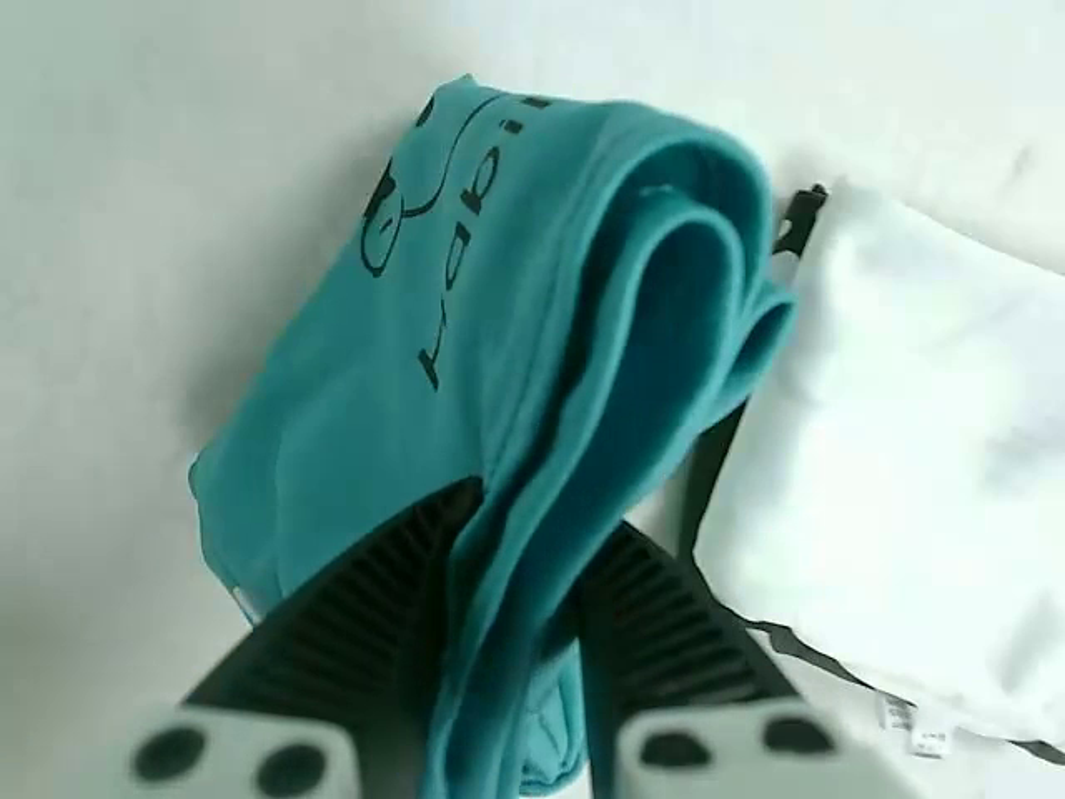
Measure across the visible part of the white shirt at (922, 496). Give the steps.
Actual span ~ 14.3 cm
Opposite edges: (870, 685), (990, 249)
Span in the image = sqrt((990 - 870)**2 + (685 - 249)**2) = 452 px
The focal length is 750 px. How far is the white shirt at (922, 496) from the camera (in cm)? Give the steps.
Distance = focal length * actual span / span in the image = 750 * 14.3 / 452 = 23.7 cm
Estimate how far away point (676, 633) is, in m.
0.094
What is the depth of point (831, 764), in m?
0.072
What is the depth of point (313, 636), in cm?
9.2
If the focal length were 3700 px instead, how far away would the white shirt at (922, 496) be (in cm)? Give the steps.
Distance = focal length * actual span / span in the image = 3700 * 14.3 / 452 = 117.1 cm
